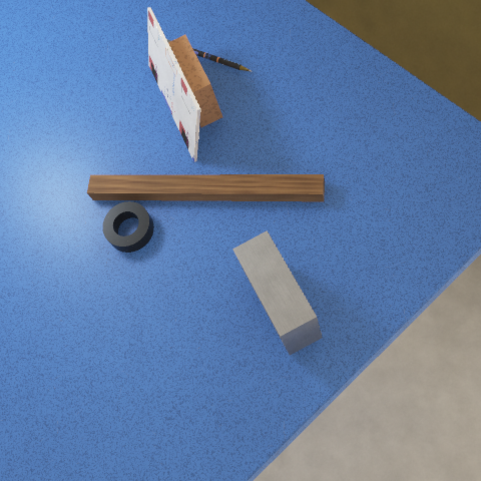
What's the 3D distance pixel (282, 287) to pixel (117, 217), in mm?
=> 244
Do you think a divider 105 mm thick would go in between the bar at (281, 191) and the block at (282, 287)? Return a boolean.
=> False
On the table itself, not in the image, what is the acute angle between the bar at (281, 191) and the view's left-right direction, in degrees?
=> 5
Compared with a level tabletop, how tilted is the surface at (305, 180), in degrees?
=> 0
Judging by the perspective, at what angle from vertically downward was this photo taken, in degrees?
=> 25
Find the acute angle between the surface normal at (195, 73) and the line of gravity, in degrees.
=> 0
